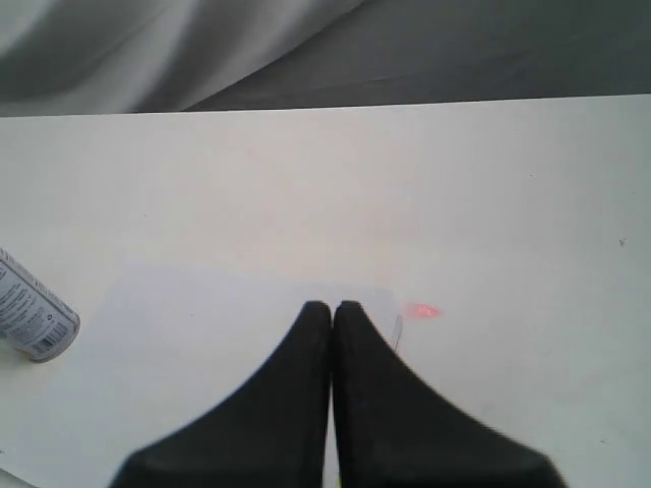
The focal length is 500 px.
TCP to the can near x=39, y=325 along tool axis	313 mm.
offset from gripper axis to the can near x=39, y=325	Left by 266 mm; down by 182 mm.
